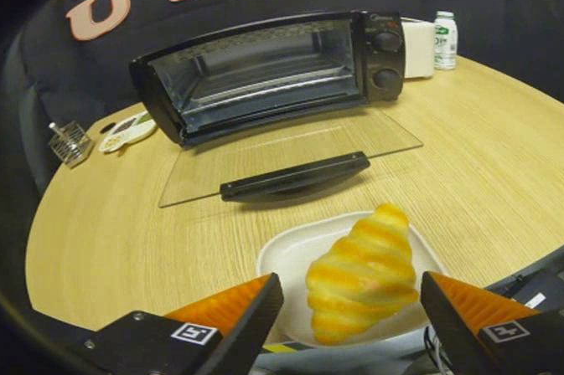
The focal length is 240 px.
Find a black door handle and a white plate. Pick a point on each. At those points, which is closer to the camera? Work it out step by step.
Black door handle: at (294, 177), depth ≈ 20.2 cm
White plate: at (290, 259), depth ≈ 17.9 cm
Comparison: 17.9 < 20.2
Answer: white plate
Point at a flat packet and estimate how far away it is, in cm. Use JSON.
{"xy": [128, 132], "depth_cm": 33.7}
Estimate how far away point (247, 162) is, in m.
0.253
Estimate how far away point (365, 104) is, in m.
0.294
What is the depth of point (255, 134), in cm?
28.5
